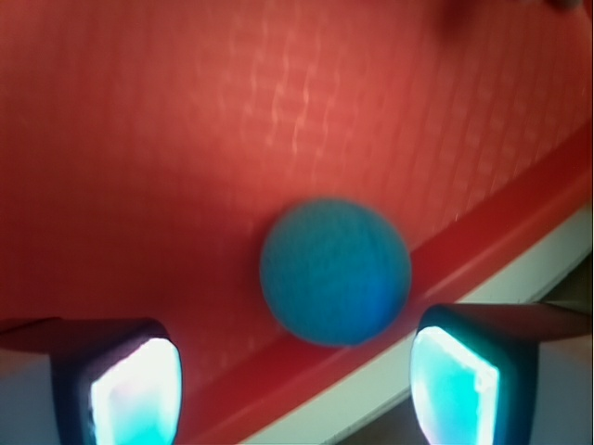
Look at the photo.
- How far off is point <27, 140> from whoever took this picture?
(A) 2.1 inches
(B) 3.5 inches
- B
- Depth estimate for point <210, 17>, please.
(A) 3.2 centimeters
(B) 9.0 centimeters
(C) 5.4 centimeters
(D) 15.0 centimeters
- B
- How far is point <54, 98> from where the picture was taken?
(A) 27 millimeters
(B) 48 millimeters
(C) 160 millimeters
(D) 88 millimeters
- D
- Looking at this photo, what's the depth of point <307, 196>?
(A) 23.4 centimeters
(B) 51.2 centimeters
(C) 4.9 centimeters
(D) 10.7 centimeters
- D
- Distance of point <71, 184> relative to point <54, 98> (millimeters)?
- 27 millimeters.
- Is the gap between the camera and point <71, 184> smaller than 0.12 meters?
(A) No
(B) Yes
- B
